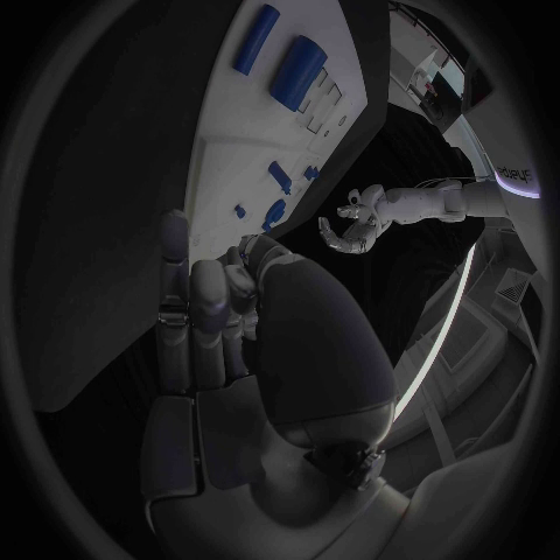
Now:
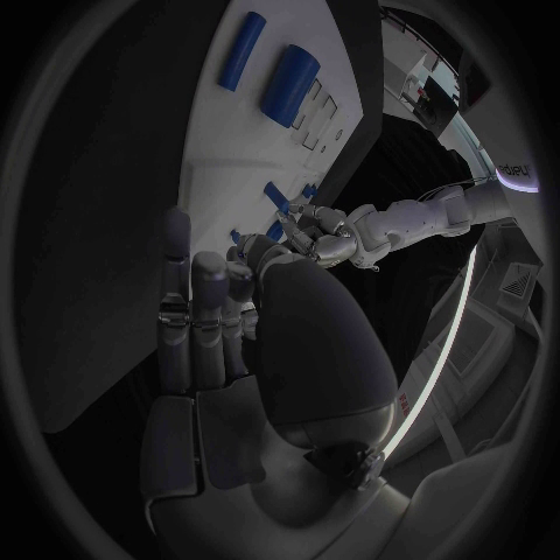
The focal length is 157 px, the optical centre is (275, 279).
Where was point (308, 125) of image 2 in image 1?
[313, 110]
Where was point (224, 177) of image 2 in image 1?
[233, 154]
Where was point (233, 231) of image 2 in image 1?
[238, 206]
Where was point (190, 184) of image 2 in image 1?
[202, 158]
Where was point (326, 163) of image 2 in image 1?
[328, 148]
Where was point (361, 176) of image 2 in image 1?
[363, 163]
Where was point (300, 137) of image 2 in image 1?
[305, 120]
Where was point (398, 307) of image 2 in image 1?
[393, 295]
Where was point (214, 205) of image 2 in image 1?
[222, 180]
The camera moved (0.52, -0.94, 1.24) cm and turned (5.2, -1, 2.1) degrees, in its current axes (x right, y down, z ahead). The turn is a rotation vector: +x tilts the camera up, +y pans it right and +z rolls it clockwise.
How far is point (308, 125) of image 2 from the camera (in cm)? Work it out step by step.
In image 1: (313, 110)
Lens distortion: too large to triangulate
Estimated depth ≈ 16.0 cm
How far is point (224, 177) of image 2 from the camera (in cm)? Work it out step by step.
In image 1: (233, 154)
Lens distortion: too large to triangulate
Estimated depth ≈ 13.4 cm
